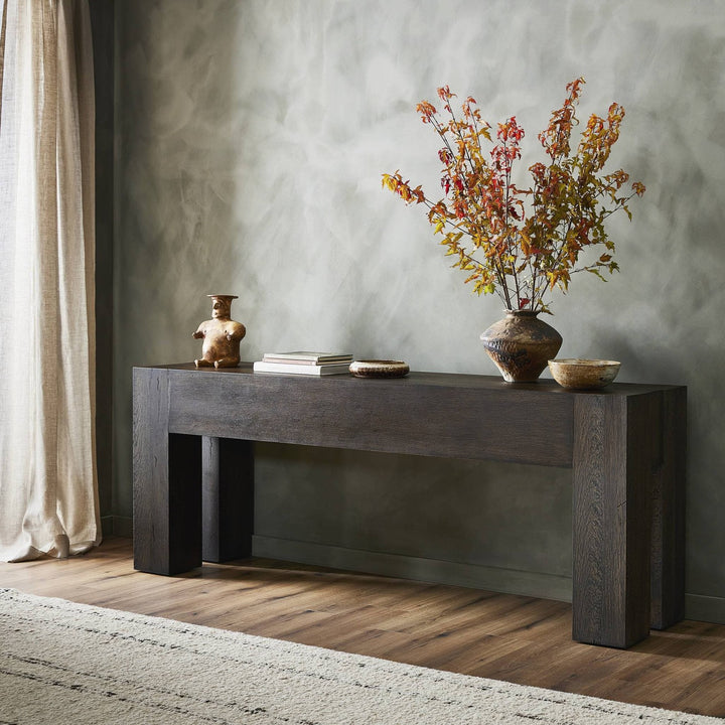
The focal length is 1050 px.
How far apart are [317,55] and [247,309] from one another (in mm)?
968

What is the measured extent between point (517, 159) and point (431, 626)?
1.49 metres

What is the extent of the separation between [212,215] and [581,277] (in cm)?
151

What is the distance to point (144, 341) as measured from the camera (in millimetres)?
4289

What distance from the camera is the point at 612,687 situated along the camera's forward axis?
8.25 ft

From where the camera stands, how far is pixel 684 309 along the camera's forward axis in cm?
314

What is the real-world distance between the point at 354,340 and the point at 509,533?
87 centimetres

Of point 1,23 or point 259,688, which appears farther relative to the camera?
point 1,23

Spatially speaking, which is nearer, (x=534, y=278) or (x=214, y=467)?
(x=534, y=278)

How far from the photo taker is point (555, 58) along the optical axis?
3322 millimetres

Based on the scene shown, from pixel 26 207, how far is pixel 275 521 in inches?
58.3

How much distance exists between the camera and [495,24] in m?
3.42

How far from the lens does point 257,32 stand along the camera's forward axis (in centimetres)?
393

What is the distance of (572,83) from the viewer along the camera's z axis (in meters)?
3.26

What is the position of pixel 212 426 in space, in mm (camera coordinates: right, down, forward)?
(-497, 212, 3490)

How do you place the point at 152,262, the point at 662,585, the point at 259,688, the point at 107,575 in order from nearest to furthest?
the point at 259,688 < the point at 662,585 < the point at 107,575 < the point at 152,262

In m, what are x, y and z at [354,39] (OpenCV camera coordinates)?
(-0.03, -1.14, 3.71)

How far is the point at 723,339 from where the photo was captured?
10.1 ft

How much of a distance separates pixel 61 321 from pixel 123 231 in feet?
1.78

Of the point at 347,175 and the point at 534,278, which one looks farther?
the point at 347,175

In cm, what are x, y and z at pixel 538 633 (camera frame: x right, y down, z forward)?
(50, 77, 298)

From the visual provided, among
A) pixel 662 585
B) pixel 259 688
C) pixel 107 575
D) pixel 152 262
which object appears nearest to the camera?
pixel 259 688

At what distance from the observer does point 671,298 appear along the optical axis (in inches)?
125
